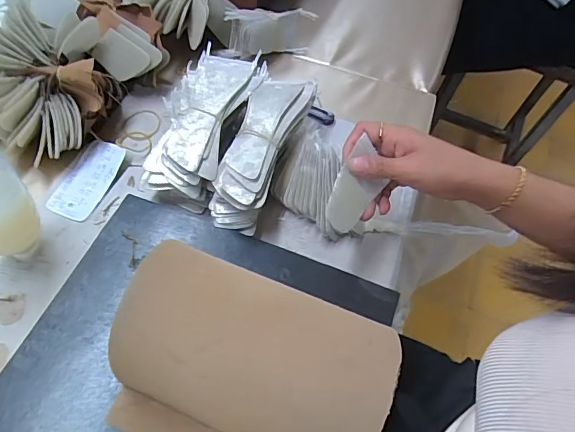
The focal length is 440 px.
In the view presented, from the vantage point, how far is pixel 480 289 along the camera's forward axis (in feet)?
4.08

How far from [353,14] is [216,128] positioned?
1.345 ft

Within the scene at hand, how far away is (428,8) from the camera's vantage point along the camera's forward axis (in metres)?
0.78

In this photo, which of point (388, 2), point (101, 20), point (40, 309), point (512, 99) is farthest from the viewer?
point (512, 99)

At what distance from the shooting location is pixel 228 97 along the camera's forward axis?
49.8cm

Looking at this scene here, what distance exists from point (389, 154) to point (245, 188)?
0.473 ft

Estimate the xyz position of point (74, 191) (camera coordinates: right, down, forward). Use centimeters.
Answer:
(-24.1, -2.8, 49.1)

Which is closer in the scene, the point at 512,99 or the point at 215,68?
the point at 215,68

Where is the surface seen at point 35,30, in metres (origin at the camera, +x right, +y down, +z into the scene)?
(-0.281, -0.206, 0.480)

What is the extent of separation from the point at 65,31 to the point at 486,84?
1.24 meters

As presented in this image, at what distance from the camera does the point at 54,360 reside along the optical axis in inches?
14.86

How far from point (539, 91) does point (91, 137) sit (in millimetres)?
1387

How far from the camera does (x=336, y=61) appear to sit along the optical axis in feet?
2.18

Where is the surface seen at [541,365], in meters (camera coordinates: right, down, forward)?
(0.145, 0.085, 0.261)

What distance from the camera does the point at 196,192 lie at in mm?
461

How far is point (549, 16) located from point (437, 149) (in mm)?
785

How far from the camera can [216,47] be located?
636 mm

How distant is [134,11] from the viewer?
53.3 cm

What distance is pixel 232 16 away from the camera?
600 mm

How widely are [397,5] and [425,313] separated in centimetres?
84.2

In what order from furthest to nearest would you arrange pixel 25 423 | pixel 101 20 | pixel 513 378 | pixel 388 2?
pixel 388 2, pixel 101 20, pixel 25 423, pixel 513 378

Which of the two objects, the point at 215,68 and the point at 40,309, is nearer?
the point at 40,309

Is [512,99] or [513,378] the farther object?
[512,99]
